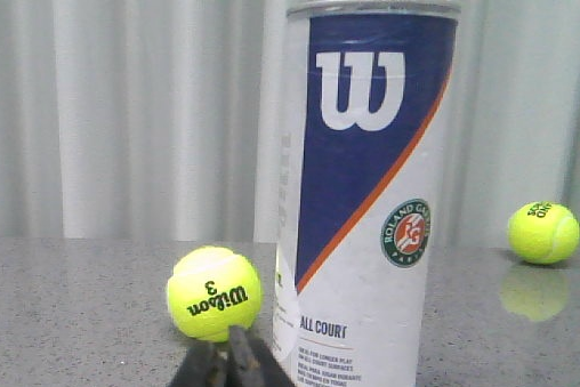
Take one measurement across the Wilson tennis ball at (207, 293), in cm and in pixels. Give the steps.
Actual span: about 6.8 cm
Edge pixels: (166, 293), (263, 293)
Span in pixels = 263 - 166 = 97 px
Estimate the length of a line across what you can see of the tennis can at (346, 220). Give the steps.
Actual span: about 6.9 cm
Edge pixels: (278, 213), (430, 229)
Span in pixels = sqrt((430 - 278)^2 + (229 - 213)^2) = 153 px
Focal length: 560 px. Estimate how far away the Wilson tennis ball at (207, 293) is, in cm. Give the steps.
Distance from the camera = focal length * actual span / span in pixels = 560 * 6.8 / 97 = 39.3 cm
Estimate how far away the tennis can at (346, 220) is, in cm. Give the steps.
Distance from the camera = focal length * actual span / span in pixels = 560 * 6.9 / 153 = 25.3 cm
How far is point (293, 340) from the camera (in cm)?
26.9
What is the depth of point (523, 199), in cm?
66.9
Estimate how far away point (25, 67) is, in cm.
65.5
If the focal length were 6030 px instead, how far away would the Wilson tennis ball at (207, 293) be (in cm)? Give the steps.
Distance from the camera = focal length * actual span / span in pixels = 6030 * 6.8 / 97 = 422.7 cm
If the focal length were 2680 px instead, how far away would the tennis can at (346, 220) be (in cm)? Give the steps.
Distance from the camera = focal length * actual span / span in pixels = 2680 * 6.9 / 153 = 120.9 cm
